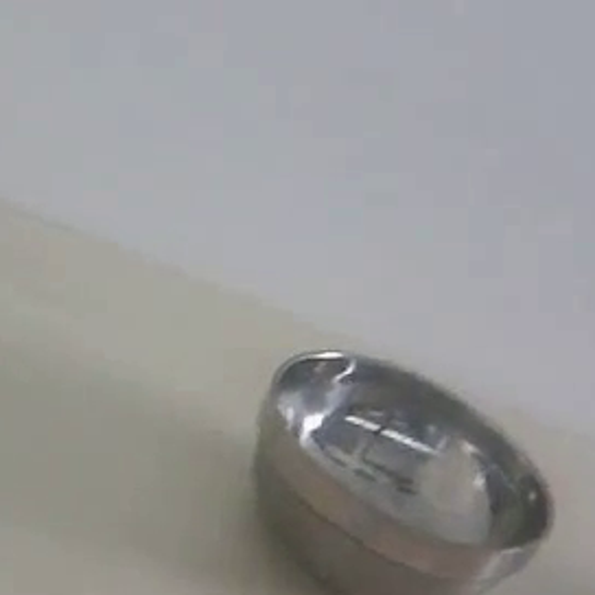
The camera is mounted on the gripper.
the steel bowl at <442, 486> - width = 129 millimetres
